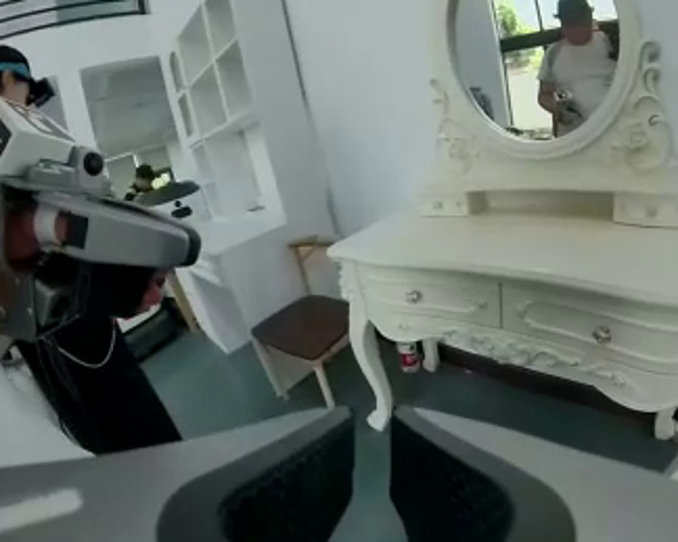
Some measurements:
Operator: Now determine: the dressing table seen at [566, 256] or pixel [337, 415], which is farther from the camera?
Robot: the dressing table seen at [566, 256]
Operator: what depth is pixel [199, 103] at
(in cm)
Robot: 175.2 centimeters
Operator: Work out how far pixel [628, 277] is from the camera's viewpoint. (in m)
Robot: 0.398 meters
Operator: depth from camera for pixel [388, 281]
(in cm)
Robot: 78.7 centimeters
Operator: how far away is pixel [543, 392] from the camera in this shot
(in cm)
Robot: 106.9 centimeters
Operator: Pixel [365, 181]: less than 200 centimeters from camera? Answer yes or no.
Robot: yes
